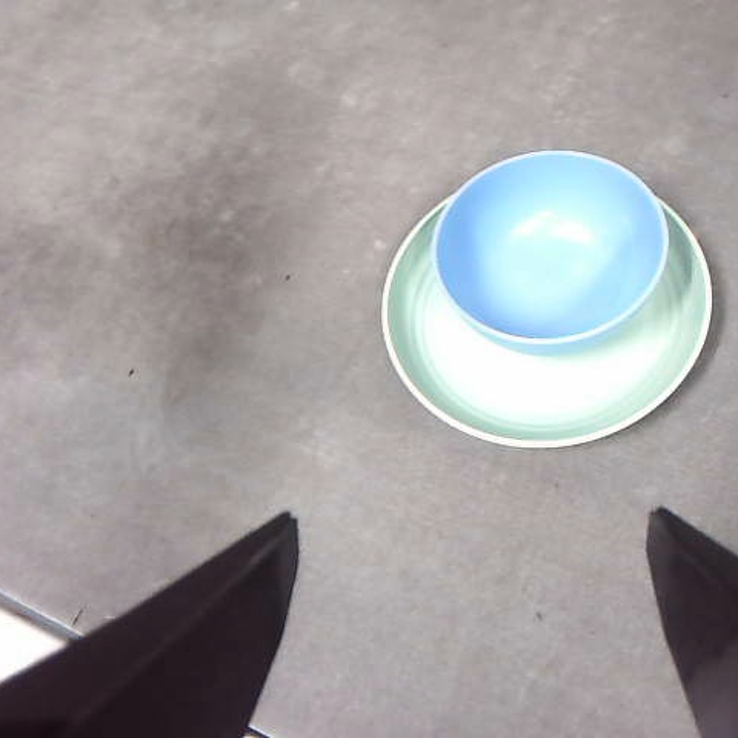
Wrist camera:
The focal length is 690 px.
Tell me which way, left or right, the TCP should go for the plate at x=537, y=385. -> Relative to the end effector, the plate at x=537, y=385 falls on the right.
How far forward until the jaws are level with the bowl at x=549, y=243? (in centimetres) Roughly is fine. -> The forward distance from the fingertips along the gripper's pointing direction to the bowl at x=549, y=243 is 36 centimetres.
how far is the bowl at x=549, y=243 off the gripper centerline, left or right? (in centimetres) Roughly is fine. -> The left-right offset of the bowl at x=549, y=243 with respect to the end effector is 5 centimetres to the right.
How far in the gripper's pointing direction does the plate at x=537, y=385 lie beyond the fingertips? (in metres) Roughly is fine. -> To be level with the plate at x=537, y=385, the gripper must still advance 0.29 metres.
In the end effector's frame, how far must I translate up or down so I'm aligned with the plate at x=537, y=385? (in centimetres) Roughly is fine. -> The TCP, moving up or down in the gripper's frame to center on the plate at x=537, y=385, needs to go 9 centimetres down.
